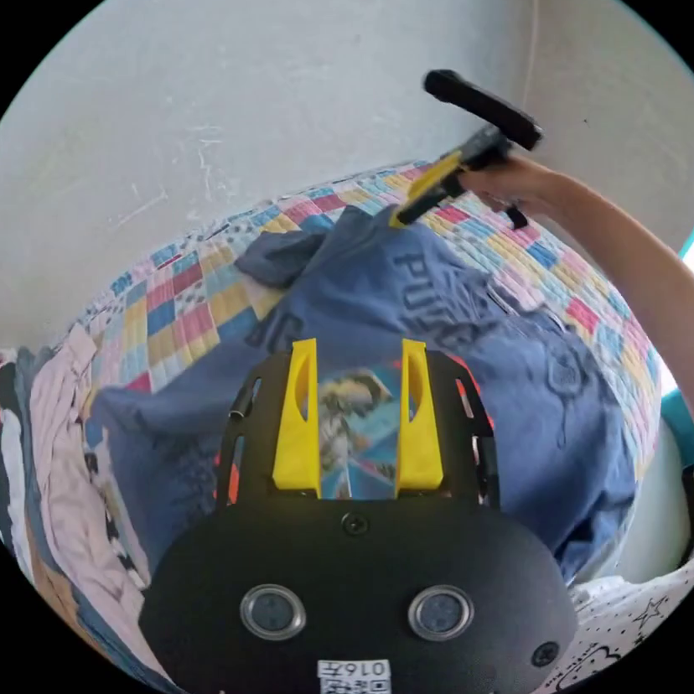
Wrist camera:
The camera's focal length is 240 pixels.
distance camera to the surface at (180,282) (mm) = 416
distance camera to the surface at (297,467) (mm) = 66
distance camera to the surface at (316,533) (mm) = 46
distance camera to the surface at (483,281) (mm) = 343
